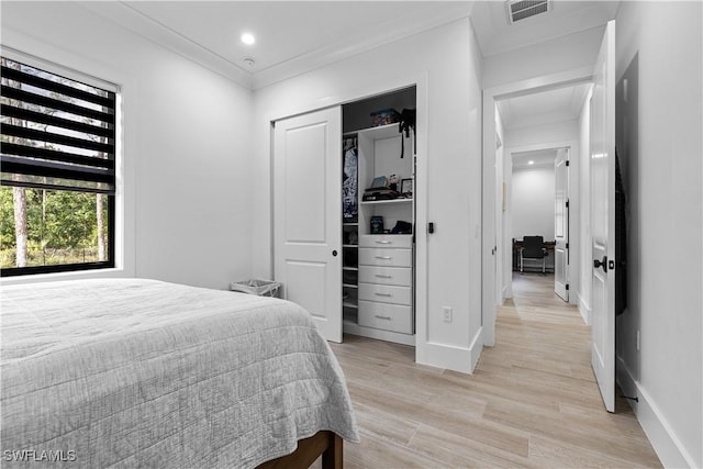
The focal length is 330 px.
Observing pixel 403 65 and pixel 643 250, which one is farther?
pixel 403 65

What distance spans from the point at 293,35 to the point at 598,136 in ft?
7.81

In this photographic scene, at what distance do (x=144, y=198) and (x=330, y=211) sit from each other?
1.49m

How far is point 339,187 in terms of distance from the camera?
302cm

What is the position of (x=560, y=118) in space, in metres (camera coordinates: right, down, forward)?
(2.88, -1.60, 4.61)

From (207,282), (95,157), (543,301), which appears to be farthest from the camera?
(543,301)

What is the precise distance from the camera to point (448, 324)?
249cm

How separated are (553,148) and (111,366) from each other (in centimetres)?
540

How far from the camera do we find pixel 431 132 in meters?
2.56

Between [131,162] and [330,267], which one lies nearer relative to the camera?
[131,162]

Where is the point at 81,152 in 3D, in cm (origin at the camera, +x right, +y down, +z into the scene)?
(-190, -58, 236)

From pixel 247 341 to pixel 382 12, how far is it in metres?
2.52

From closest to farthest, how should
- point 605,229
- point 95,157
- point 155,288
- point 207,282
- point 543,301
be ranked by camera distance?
1. point 155,288
2. point 605,229
3. point 95,157
4. point 207,282
5. point 543,301

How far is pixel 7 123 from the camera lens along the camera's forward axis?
6.70 ft

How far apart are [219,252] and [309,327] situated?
2.28 m

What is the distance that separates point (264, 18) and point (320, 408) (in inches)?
106

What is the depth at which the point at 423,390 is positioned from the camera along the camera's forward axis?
213 centimetres

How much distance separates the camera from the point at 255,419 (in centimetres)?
98

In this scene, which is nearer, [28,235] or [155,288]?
[155,288]

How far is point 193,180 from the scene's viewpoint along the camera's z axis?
2.96 meters

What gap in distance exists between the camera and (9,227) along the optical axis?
82.4 inches

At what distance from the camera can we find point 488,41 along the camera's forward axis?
2791 millimetres

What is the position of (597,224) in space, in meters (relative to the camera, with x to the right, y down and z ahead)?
(1.61, -0.07, 2.20)
